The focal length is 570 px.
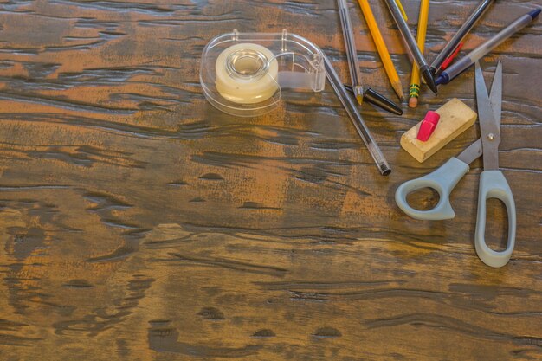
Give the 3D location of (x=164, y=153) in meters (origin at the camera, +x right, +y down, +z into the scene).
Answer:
(-0.12, -0.03, 0.64)

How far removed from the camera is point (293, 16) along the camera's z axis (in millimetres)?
754

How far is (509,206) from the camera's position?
0.60 m

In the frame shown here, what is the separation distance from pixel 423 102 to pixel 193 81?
28cm

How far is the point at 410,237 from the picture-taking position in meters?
0.59

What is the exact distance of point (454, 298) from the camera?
0.56m

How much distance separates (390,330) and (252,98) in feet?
0.98

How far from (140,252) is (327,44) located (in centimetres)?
35

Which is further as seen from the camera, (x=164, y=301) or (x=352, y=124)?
(x=352, y=124)

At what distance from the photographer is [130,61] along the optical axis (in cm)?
71

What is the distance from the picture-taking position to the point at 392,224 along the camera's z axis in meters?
0.60

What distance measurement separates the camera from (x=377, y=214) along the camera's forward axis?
0.60m

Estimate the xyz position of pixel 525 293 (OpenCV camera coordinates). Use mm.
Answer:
(249, 110, 564)

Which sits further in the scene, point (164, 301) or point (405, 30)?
point (405, 30)

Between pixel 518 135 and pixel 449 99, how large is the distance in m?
0.09

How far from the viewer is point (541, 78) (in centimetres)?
70

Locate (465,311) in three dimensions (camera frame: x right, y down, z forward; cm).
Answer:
(19, 13, 55)

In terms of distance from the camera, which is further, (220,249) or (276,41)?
(276,41)

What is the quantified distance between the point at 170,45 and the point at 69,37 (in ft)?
0.43

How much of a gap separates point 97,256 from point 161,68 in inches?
9.9

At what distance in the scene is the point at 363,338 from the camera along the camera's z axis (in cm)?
54
